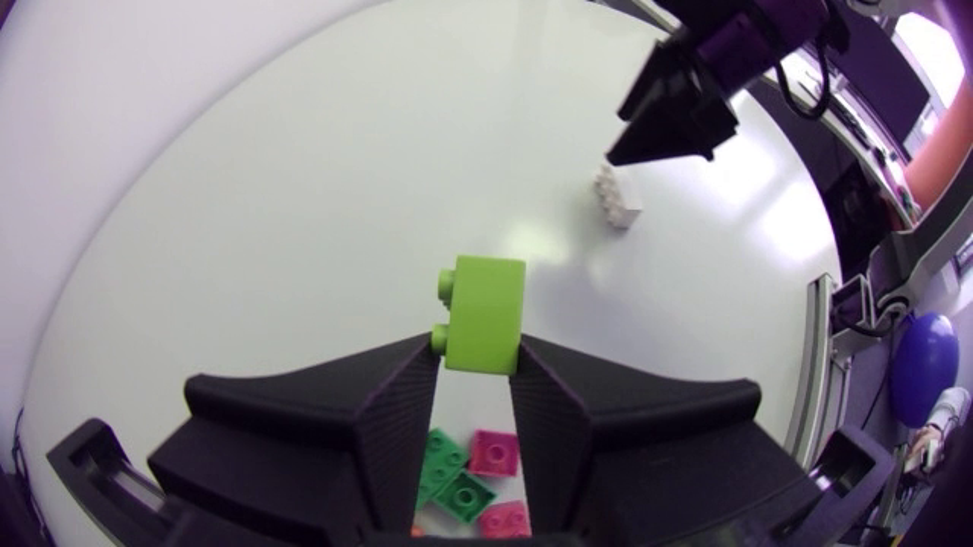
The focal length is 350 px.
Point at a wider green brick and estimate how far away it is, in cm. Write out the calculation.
Pixel: (481, 287)
Opposite edges: (472, 371), (484, 258)
Span in the image = √((484 − 472)² + (371 − 258)²) = 114 px
Actual span ≈ 3.4 cm
Distance = focal length × actual span / span in the image = 350 × 3.4 / 114 = 10.4 cm
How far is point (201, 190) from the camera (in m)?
0.32
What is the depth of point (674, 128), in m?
0.21
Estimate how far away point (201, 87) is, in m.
0.37
